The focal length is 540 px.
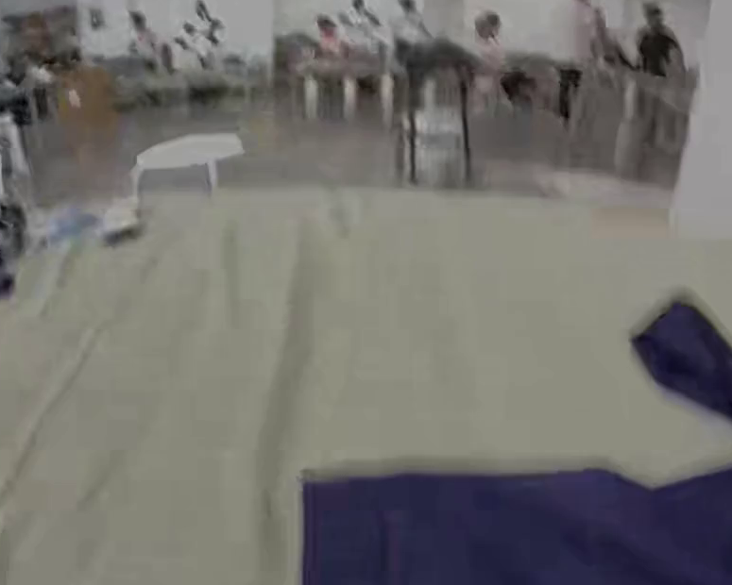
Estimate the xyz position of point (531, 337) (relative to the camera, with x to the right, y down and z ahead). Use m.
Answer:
(0.172, 0.042, 0.545)

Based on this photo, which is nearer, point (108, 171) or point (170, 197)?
point (170, 197)

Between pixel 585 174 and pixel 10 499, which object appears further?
pixel 585 174

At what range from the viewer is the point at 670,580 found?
0.912ft

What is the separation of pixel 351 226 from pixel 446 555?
0.59 metres

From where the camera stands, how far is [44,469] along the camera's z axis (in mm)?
369

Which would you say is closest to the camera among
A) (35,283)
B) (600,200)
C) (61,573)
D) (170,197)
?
(61,573)

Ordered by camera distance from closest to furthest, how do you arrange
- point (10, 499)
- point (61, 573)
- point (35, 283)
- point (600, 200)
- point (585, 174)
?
point (61, 573) < point (10, 499) < point (35, 283) < point (600, 200) < point (585, 174)

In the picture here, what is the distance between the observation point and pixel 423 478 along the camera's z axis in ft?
1.20

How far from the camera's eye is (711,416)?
1.437ft

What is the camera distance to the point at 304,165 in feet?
11.11

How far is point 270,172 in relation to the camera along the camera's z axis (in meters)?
3.25

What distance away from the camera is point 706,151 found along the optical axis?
131.6 cm

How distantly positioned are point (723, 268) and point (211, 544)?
0.89 meters

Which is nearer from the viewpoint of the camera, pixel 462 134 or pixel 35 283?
pixel 35 283

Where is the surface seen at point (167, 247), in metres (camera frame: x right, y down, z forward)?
(-0.289, -0.077, 0.769)

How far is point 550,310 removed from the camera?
600mm

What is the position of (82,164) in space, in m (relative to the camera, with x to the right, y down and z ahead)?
(-2.290, -1.185, 4.079)

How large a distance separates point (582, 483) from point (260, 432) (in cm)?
25.2

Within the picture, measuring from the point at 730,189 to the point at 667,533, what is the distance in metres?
1.23

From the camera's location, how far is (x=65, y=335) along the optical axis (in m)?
0.55

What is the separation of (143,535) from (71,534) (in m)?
0.06

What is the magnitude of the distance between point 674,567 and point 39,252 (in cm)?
95.7
